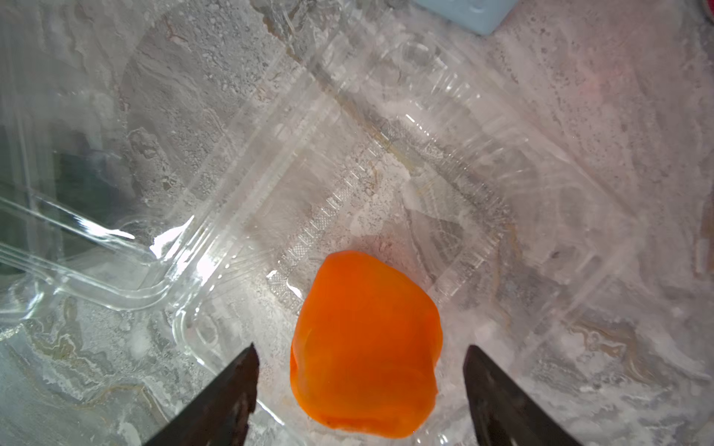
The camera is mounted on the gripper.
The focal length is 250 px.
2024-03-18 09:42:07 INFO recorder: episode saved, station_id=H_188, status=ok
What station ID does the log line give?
H_188

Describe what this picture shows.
An orange bell pepper sits in a clear plastic container on a grey marbled surface, with two dark gripper fingertips on either side of it.

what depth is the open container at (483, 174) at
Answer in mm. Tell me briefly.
Maybe 153 mm.

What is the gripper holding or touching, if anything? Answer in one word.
Nothing

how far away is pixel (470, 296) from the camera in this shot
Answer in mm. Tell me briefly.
Approximately 159 mm.

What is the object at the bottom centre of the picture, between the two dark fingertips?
An orange bell pepper

